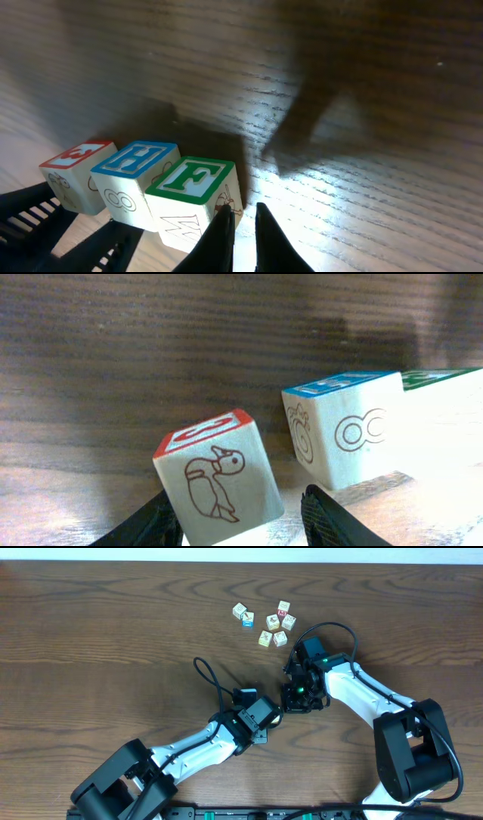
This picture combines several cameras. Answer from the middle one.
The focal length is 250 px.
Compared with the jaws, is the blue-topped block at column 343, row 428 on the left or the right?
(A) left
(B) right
(B) right
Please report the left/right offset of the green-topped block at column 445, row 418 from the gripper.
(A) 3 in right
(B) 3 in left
(A) 3 in right
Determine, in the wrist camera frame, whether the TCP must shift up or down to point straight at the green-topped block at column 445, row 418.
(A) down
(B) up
(B) up
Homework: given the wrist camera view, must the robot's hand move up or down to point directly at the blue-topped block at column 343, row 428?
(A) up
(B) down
(A) up
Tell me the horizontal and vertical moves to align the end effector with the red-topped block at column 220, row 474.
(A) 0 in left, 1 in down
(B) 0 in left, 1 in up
(B) 0 in left, 1 in up
